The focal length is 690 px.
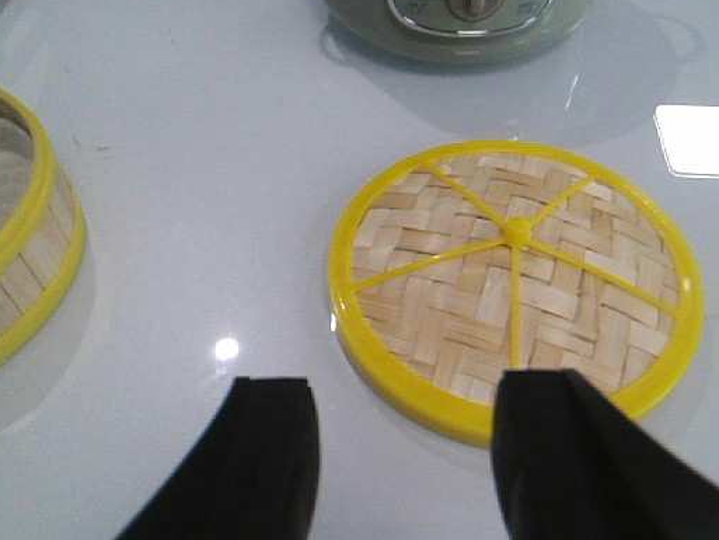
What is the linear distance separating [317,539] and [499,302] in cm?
15.0

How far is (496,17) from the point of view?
486 mm

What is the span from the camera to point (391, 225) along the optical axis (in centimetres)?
41.9

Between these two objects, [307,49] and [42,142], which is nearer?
[42,142]

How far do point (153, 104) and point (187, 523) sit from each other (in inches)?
19.73

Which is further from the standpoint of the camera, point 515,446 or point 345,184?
point 345,184

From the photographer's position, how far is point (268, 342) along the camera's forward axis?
402mm

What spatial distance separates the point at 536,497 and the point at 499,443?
0.071 ft

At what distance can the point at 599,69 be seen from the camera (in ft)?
1.804

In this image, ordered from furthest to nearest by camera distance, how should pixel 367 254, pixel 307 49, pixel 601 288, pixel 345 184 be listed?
pixel 307 49, pixel 345 184, pixel 367 254, pixel 601 288

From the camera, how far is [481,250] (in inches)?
15.39

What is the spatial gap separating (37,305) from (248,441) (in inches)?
13.98

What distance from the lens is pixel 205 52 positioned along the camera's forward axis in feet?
1.880

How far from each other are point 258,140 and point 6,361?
21.8 centimetres

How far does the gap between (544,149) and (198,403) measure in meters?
0.278

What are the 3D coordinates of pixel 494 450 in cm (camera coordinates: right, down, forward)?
(2.1, 2.9, 11.0)

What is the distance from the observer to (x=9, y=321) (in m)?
0.390

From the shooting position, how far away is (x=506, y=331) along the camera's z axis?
1.197ft

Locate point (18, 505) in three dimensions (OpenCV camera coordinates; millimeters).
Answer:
(-164, 114, 351)

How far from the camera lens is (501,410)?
0.103m

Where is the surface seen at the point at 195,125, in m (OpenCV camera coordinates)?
(-0.122, -0.108, 0.517)

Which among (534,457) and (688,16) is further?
(688,16)

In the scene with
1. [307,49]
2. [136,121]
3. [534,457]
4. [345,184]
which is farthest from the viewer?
[307,49]
